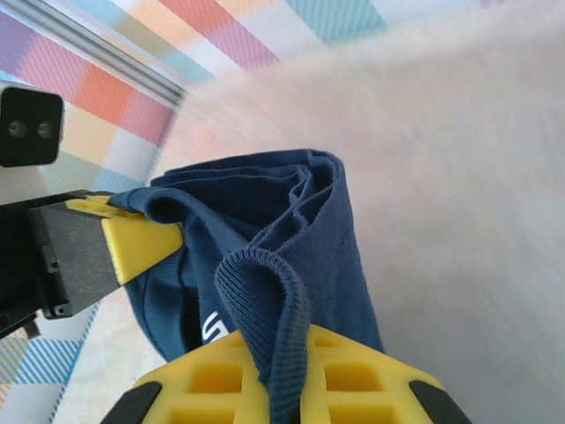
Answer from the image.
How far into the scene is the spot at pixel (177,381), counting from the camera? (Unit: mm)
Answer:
64 mm.
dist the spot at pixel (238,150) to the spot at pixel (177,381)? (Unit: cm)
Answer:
43.0 cm.
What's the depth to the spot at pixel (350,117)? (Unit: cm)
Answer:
34.6 cm.
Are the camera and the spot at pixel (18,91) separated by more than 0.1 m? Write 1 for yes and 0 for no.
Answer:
1
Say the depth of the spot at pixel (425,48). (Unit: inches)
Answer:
12.1 in.
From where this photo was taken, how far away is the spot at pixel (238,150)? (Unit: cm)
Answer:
47.7 cm.
